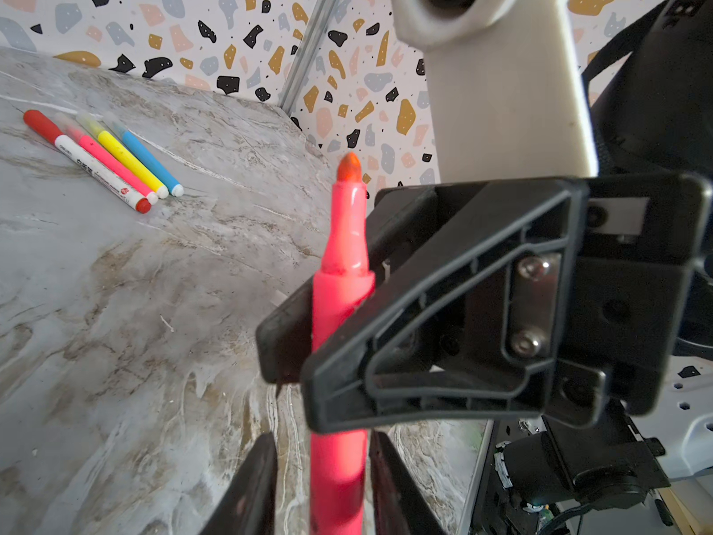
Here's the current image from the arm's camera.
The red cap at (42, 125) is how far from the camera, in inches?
Depth: 11.1 inches.
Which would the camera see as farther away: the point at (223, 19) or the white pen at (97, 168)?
I'd go with the point at (223, 19).
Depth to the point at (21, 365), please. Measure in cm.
I'd estimate 17.3 centimetres.
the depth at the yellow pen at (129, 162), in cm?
The yellow pen at (129, 162) sits about 32.1 centimetres away.
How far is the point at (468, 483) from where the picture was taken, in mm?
About 342 millimetres.
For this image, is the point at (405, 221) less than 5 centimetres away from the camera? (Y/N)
N.
